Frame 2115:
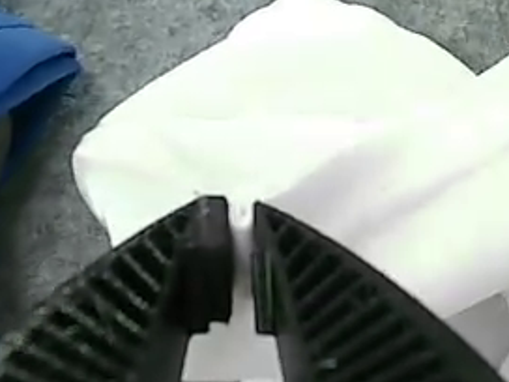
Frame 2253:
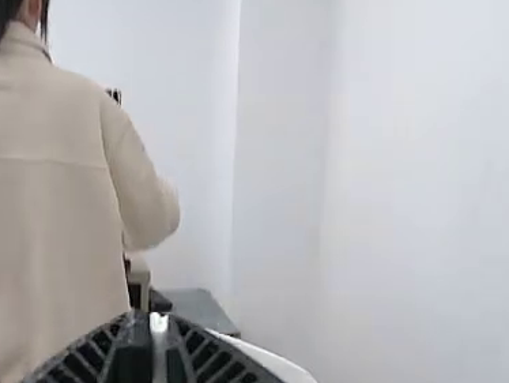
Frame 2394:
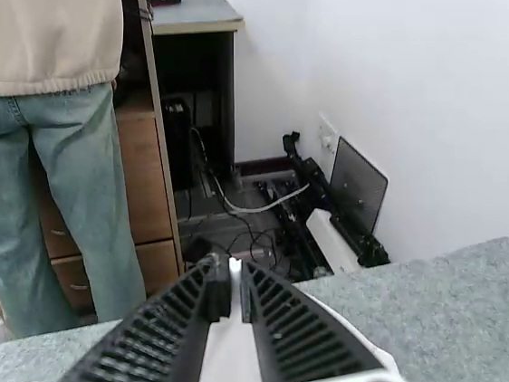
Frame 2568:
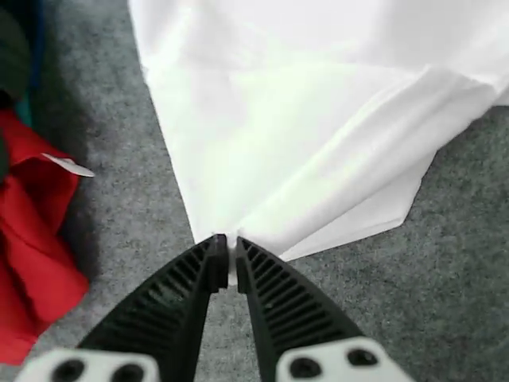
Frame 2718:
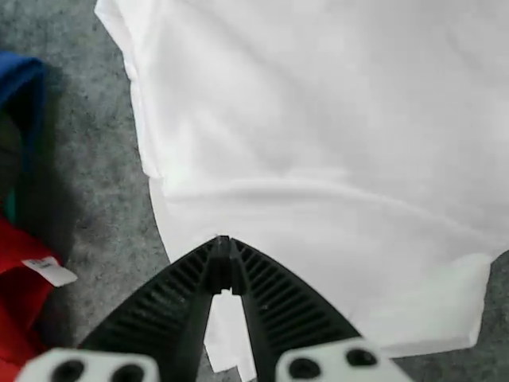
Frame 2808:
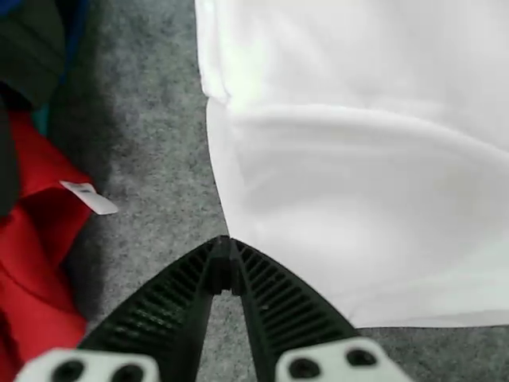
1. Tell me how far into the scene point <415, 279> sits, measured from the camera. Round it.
6 in.
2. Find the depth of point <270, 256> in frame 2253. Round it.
75 in.
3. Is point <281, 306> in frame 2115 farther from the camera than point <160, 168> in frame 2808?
No.
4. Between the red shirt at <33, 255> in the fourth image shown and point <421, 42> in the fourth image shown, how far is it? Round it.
7 in.
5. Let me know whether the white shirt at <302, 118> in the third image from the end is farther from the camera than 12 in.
No.
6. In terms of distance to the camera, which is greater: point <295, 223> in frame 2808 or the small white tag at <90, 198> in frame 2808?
Point <295, 223> in frame 2808.
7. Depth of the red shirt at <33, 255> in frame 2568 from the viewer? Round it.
6 in.
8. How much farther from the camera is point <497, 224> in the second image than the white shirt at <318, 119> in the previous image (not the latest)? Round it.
40 in.
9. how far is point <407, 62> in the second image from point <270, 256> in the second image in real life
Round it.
29 in.
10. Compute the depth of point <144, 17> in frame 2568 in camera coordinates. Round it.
6 in.
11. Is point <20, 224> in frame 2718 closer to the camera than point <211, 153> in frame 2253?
Yes.
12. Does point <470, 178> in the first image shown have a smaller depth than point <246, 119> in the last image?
No.
